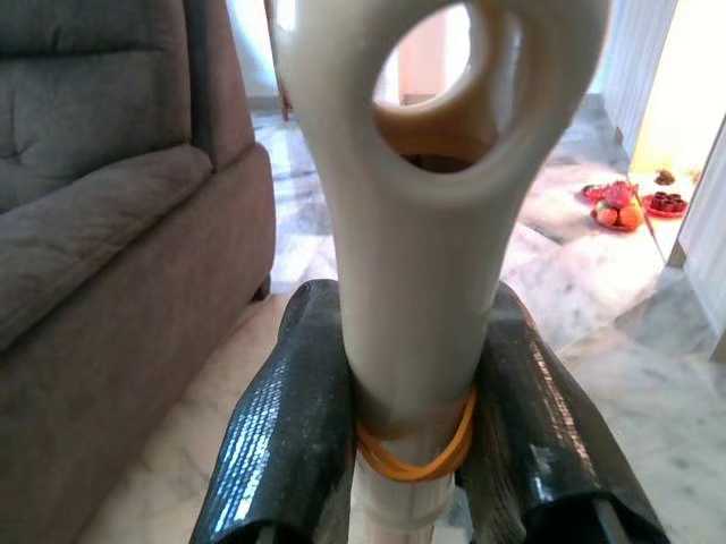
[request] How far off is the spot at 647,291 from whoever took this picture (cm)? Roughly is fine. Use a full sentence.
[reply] Measured from the camera, the spot at 647,291 is 127 cm away.
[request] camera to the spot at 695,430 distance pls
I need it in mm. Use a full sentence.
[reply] The spot at 695,430 has a depth from the camera of 911 mm.
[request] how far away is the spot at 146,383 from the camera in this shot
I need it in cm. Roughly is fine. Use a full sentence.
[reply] Looking through the camera, the spot at 146,383 is about 84 cm away.
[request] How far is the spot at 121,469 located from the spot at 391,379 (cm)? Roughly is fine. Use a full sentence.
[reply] The distance separating the spot at 121,469 and the spot at 391,379 is roughly 94 cm.
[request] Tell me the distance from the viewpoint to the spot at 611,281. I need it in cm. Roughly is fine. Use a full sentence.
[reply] The range from the camera to the spot at 611,281 is 132 cm.
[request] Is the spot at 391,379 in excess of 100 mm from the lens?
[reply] no
